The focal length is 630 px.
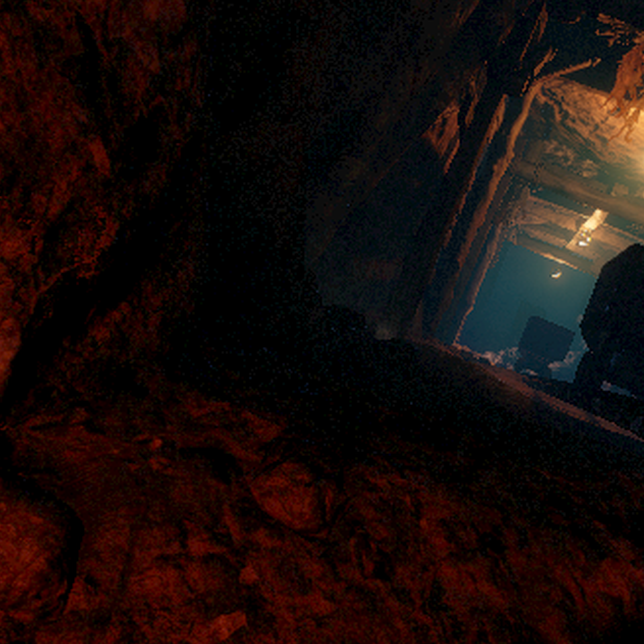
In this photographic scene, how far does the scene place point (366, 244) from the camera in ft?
21.6

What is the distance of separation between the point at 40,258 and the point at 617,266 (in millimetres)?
5608

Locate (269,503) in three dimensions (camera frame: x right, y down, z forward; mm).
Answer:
(-82, 321, 1233)

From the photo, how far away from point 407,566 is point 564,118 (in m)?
10.1

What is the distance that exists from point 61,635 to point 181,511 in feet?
0.79

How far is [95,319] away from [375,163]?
4215 mm

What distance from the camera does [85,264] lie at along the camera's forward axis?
141cm

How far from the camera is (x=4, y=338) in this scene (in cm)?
133

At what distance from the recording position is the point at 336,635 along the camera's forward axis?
1149mm

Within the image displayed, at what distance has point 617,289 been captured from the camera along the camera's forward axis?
5.27 m

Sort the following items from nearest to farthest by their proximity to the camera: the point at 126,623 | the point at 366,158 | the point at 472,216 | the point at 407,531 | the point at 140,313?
the point at 126,623 < the point at 407,531 < the point at 140,313 < the point at 366,158 < the point at 472,216

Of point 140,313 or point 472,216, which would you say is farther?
point 472,216

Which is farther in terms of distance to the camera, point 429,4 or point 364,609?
point 429,4

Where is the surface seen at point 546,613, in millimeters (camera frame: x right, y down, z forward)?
(431, 543, 1208)

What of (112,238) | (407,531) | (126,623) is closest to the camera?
(126,623)

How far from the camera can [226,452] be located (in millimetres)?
1402

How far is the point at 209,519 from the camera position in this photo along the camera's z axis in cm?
129

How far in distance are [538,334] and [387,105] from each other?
34.4ft

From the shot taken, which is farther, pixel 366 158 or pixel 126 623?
pixel 366 158

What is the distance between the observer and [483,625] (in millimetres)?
1181

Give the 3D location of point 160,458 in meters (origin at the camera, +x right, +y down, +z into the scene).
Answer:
(-0.30, 0.26, 1.36)

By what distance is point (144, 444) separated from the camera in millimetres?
1393

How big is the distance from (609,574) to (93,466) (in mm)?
1044
